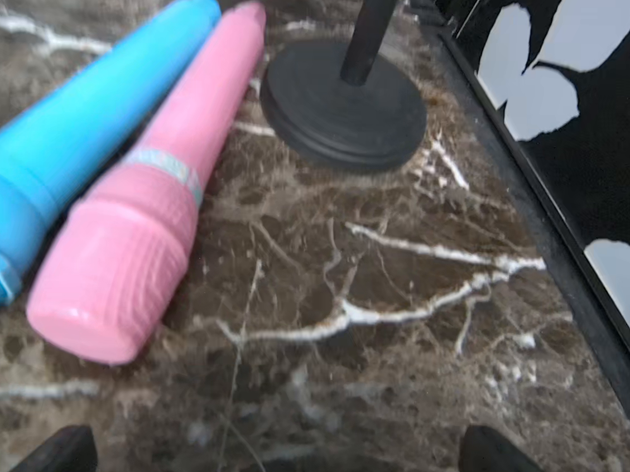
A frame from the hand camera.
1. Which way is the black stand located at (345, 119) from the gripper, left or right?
right
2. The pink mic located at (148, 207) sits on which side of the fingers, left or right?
left
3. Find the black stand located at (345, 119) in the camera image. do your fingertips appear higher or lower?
lower
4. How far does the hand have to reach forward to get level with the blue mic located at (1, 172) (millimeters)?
63
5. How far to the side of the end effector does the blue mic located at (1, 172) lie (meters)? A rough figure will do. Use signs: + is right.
-0.10
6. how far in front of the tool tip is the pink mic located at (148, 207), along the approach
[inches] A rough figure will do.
2
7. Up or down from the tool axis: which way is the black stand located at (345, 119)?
up
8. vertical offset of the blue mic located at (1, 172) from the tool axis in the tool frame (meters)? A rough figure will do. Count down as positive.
-0.04
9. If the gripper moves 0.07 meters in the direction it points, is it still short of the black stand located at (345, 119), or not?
yes
